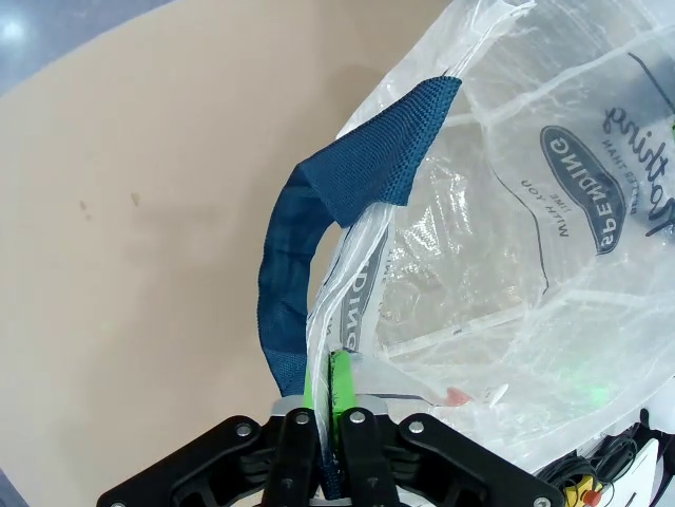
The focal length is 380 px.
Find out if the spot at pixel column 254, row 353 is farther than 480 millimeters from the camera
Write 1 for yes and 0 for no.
0
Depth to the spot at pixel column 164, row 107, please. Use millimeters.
322 millimeters
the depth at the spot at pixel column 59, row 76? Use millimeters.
285 millimeters
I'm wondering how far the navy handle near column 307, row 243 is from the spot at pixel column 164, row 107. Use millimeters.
287 millimeters
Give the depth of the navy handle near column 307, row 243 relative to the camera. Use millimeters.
144 millimeters
